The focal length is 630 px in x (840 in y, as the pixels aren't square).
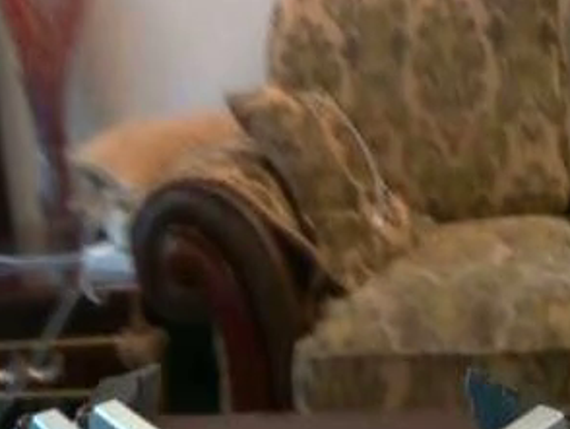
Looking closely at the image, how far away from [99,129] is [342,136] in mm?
1123

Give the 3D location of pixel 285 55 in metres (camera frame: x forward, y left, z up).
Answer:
(1.664, -0.002, 0.318)

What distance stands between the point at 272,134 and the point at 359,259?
25.4cm

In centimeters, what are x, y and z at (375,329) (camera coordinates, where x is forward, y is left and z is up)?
(106.5, -15.0, -14.2)

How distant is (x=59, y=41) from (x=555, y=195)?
1536 millimetres

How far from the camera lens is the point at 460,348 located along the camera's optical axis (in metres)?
0.998

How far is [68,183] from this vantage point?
207.7 centimetres

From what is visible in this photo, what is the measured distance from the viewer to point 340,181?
1.263 metres

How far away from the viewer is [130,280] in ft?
4.129

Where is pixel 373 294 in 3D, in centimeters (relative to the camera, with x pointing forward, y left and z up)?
(114.2, -15.8, -10.5)

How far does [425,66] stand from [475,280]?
586mm

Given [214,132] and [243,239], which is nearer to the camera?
[243,239]

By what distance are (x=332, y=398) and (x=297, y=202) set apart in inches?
12.43

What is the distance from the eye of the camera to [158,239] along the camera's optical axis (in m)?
1.171

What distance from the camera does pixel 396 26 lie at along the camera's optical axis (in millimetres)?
1586

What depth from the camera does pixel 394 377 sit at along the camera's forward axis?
1.029 m

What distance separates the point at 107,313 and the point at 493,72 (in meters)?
0.982

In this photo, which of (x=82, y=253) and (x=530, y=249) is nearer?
(x=530, y=249)

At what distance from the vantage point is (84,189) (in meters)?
1.784

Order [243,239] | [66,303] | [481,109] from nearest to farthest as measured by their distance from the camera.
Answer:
[243,239]
[66,303]
[481,109]

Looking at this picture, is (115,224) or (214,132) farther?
(214,132)

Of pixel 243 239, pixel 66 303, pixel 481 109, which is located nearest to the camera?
pixel 243 239

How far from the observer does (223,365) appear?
1.179 m
